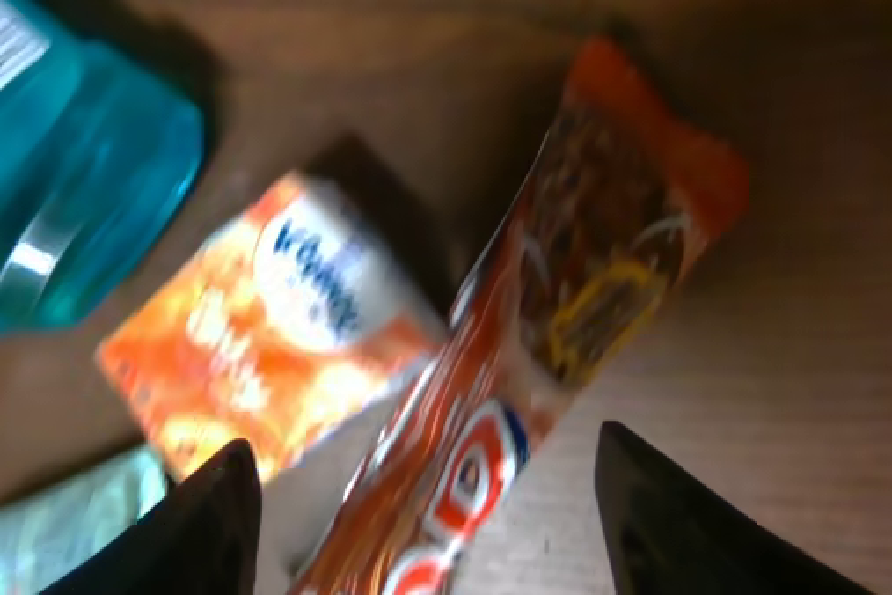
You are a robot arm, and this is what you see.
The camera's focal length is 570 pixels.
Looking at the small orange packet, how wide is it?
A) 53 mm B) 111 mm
A) 53 mm
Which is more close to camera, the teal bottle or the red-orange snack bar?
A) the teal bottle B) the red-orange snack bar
B) the red-orange snack bar
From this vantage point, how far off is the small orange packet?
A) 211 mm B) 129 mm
B) 129 mm
